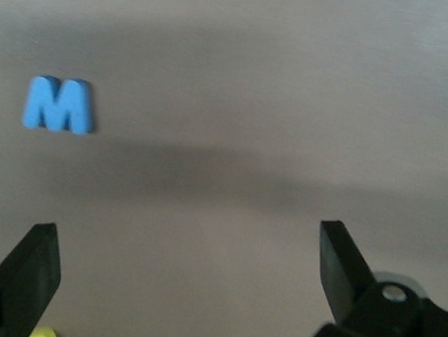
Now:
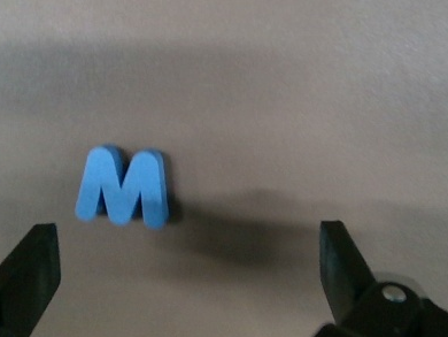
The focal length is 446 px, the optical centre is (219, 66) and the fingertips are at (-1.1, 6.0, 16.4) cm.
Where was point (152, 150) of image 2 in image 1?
[78, 79]
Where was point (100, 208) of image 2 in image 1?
[40, 120]
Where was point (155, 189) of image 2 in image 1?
[79, 105]
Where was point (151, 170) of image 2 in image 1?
[76, 93]
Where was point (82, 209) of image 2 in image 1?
[27, 120]
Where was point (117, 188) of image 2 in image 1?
[52, 105]
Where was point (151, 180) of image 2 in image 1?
[76, 99]
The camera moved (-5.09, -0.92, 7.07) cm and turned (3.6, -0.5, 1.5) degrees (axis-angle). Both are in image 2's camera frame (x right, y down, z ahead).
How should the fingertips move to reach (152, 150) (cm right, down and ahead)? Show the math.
Match in image 1: (78, 79)
Lens distortion: small
Corrected for the turn = (78, 79) rotated by (-3.6, 0.5, -1.5) degrees = (82, 111)
Shift in x = 82 − 152 = -70 px
Pixels from centre = 82 − 219 = -137 px
Depth = (focal length × move right − pixels from centre × move ahead) ÷ shift = (446 × (-5.09) − (-137) × 7.07) ÷ (-70) = (-2270.14 − (-968.59)) ÷ (-70) = -1301.55 ÷ (-70) = 18.6 cm
Right of the camera = (x − centre x) × depth ÷ focal length = (152 − 219) × 18.6 ÷ 446 = -2.8 cm
Down from the camera = (y − centre y) × depth ÷ focal length = (150 − 66) × 18.6 ÷ 446 = 3.5 cm
Offset = (right, down, depth) − fingertips = (-2.8, 3.5, 18.6) − (-1.1, 6.0, 16.4) = (-1.7, -2.5, 2.2) cm
Between the fingers? no
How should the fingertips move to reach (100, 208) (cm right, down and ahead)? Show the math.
Match in image 1: (40, 120)
Lens distortion: small
Corrected for the turn = (40, 120) rotated by (-3.6, 0.5, -1.5) degrees = (45, 153)
Shift in x = 45 − 100 = -55 px
Pixels from centre = 45 − 219 = -174 px
Depth = (focal length × move right − pixels from centre × move ahead) ÷ shift = (446 × (-5.09) − (-174) × 7.07) ÷ (-55) = (-2270.14 − (-1230.18)) ÷ (-55) = -1039.96 ÷ (-55) = 18.9 cm
Right of the camera = (x − centre x) × depth ÷ focal length = (100 − 219) × 18.9 ÷ 446 = -5.0 cm
Down from the camera = (y − centre y) × depth ÷ focal length = (208 − 66) × 18.9 ÷ 446 = 6.0 cm
Offset = (right, down, depth) − fingertips = (-5.0, 6.0, 18.9) − (-1.1, 6.0, 16.4) = (-3.9, 0.0, 2.5) cm
Between the fingers? no
